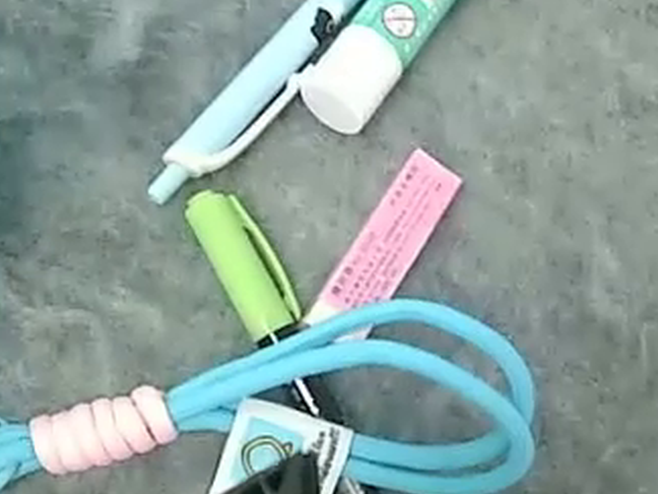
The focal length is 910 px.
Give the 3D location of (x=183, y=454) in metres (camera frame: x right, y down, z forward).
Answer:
(-0.036, 0.051, 0.225)

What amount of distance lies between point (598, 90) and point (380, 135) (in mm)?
72

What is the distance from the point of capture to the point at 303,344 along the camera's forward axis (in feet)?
0.718

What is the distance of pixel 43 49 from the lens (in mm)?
248

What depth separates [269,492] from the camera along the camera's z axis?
0.388 feet

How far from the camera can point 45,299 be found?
0.228 meters

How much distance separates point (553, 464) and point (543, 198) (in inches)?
3.03

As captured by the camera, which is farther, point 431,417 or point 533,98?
point 533,98

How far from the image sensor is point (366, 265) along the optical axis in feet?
0.769

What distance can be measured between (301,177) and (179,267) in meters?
0.042

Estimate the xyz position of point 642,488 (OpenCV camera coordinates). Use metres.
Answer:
(0.088, 0.067, 0.247)

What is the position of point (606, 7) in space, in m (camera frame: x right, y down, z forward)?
(0.087, -0.074, 0.290)

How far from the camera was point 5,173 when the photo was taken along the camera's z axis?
0.237 metres

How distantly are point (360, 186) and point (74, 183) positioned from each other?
7.4cm

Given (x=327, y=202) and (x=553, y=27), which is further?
(x=553, y=27)

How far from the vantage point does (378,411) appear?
0.237 meters

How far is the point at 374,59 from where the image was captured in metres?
0.248

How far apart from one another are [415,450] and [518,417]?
2.7cm

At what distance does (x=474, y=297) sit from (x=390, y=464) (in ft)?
0.179

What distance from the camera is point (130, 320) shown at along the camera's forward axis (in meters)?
0.231

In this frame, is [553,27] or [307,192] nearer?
[307,192]
